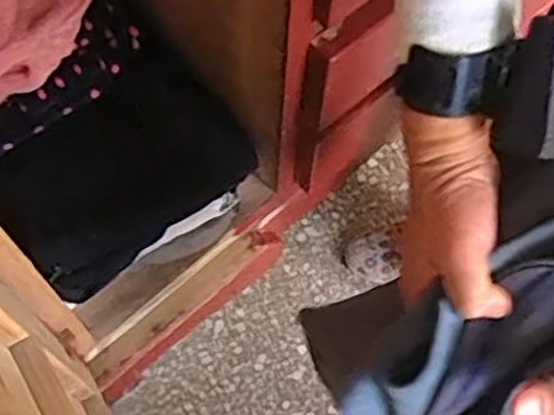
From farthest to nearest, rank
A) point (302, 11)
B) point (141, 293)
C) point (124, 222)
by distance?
point (141, 293) > point (124, 222) > point (302, 11)

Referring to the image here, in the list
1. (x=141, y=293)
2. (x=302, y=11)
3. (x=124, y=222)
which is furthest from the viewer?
(x=141, y=293)

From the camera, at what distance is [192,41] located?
865 mm

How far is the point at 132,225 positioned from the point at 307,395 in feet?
1.30

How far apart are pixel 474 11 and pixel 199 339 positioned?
0.76m

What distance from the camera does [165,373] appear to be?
1035 mm

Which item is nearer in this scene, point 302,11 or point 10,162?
point 302,11

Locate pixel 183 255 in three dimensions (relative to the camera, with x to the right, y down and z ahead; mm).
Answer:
(-114, 58, 894)

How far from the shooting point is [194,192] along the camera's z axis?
0.85m

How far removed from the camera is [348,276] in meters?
1.11

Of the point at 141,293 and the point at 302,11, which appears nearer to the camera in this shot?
the point at 302,11

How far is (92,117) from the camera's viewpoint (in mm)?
844

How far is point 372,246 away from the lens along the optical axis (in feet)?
3.62

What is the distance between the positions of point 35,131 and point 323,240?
0.48 m

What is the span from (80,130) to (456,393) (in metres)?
0.56

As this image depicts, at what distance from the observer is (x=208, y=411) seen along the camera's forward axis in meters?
1.02

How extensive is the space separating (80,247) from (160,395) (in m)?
0.34

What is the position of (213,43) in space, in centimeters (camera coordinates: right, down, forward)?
(-7.1, -17.9, 81.8)

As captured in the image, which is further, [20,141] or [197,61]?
[197,61]

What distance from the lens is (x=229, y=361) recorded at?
1052 millimetres

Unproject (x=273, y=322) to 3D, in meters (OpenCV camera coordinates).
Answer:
(-0.006, 0.169, 1.078)

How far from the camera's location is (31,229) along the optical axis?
0.77 metres

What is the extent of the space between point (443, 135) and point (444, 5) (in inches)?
2.78
